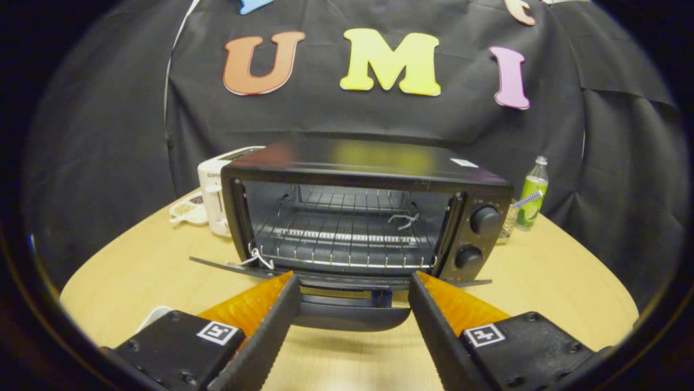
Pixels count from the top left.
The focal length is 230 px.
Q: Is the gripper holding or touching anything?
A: The gripper's fingers are open near the oven door's handle, and nothing is clearly held between them.
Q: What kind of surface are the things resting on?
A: They are resting on a light-coloured wooden table.
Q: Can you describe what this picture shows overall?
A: A black toaster oven with two knobs and wire racks inside sits on a light wooden table, with its door open. A white appliance and a green-labelled bottle stand nearby, and black fabric with colourful letters hangs behind. Two gripper fingers reach in from the bottom of the view.
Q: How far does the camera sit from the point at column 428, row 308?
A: 10 cm
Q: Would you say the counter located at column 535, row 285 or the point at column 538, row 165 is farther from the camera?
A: the point at column 538, row 165
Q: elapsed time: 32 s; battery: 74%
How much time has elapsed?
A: 32 seconds
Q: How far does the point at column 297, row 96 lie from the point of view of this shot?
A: 62 cm
